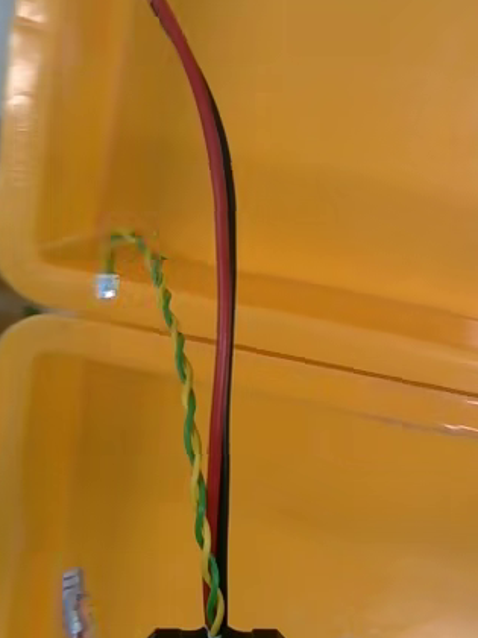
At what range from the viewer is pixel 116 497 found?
297 mm

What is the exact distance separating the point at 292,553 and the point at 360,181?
0.18 meters

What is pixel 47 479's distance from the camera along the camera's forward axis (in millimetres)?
278

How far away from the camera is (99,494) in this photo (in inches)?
11.71

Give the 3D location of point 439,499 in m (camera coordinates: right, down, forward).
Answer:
(0.097, 0.088, 0.288)

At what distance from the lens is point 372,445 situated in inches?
11.24

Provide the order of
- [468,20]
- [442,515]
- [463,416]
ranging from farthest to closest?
[442,515] > [468,20] > [463,416]

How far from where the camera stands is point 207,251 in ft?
0.91

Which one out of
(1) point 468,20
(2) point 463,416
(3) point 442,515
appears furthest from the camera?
(3) point 442,515

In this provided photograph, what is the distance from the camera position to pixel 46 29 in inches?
7.95

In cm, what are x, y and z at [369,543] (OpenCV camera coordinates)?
(6.5, 11.2, 29.4)

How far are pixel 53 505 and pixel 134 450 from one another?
0.159 feet

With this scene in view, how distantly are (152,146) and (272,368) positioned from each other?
0.12 m

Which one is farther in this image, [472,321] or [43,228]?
[472,321]

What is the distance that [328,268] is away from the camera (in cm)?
27.4

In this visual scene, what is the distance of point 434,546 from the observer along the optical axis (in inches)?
11.51

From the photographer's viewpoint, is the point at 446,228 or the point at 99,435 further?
the point at 99,435

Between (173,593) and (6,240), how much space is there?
0.20 meters

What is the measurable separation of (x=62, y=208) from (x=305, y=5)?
0.434 ft

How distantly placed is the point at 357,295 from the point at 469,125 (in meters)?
0.09

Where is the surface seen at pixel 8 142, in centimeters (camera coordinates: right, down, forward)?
(-8.0, -6.1, 20.9)

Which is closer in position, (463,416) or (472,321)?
(463,416)

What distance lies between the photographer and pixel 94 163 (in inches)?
10.27
